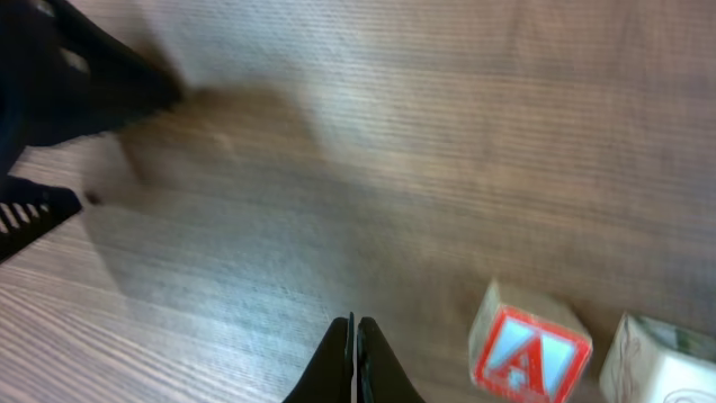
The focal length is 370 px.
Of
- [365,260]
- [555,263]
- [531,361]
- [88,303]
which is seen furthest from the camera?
[88,303]

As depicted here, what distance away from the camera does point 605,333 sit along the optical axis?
13.8cm

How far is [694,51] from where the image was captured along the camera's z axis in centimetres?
12.2

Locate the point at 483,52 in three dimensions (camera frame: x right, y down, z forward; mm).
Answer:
(48, -57, 140)

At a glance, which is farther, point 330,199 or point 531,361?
point 330,199

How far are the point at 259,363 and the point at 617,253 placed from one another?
16.7cm

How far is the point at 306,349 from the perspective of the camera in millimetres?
176

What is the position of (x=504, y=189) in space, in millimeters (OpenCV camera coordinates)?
(57, -5, 143)

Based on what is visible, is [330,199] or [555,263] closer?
[555,263]

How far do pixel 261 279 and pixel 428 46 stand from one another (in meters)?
0.130

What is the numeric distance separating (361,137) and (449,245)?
0.059 m

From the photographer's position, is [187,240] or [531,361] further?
[187,240]

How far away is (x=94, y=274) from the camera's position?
8.37 inches

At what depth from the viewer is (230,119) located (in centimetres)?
17.5

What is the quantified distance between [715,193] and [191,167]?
8.46 inches

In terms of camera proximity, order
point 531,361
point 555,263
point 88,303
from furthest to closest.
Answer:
point 88,303, point 555,263, point 531,361

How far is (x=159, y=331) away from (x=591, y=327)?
21.2 centimetres

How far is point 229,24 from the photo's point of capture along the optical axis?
0.170 m

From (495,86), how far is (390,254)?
8.0 cm

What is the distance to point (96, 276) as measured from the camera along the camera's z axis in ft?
0.695

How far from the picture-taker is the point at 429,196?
15.2 centimetres

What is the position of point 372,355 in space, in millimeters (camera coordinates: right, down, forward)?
(3, 30, 71)

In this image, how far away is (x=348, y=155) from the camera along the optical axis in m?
0.160
